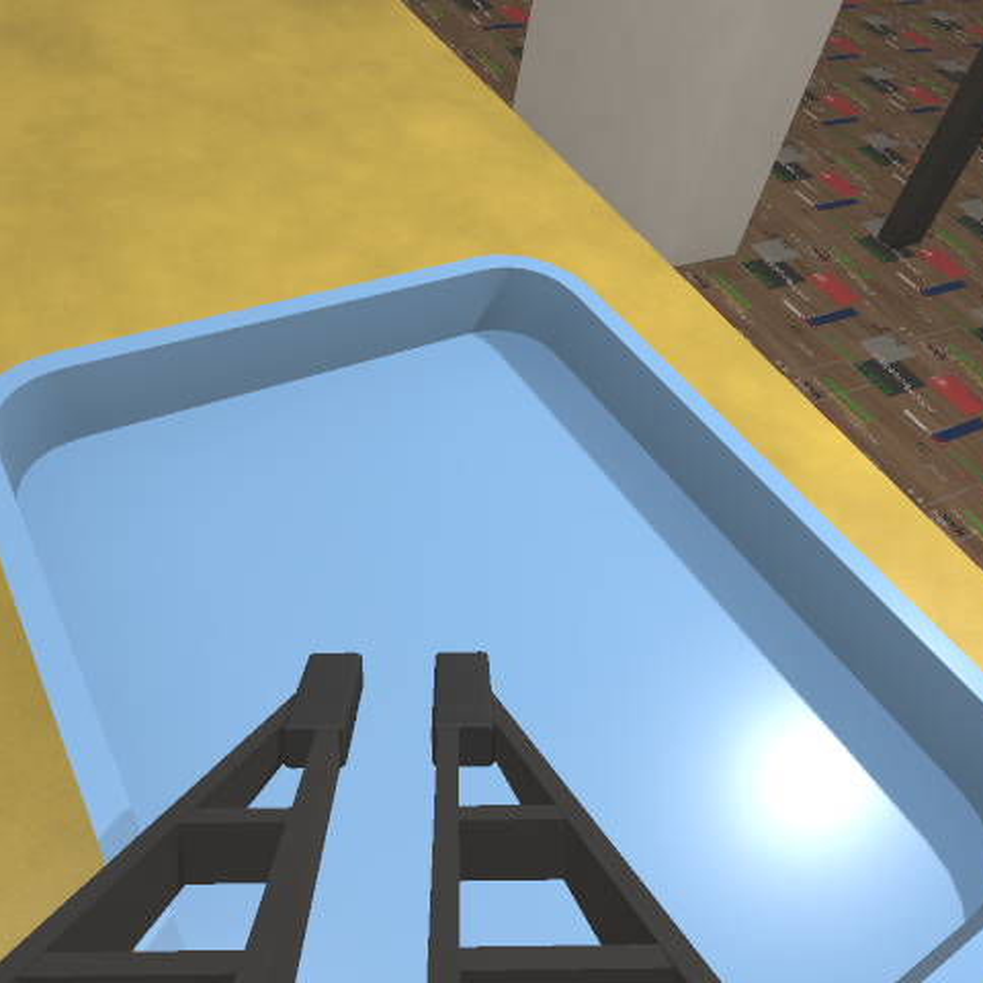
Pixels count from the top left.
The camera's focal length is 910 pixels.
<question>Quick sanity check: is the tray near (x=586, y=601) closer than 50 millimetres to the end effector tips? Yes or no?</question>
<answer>no</answer>
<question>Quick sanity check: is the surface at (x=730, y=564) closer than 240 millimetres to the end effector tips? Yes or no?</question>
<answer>yes</answer>
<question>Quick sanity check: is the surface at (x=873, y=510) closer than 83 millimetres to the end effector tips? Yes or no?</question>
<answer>no</answer>
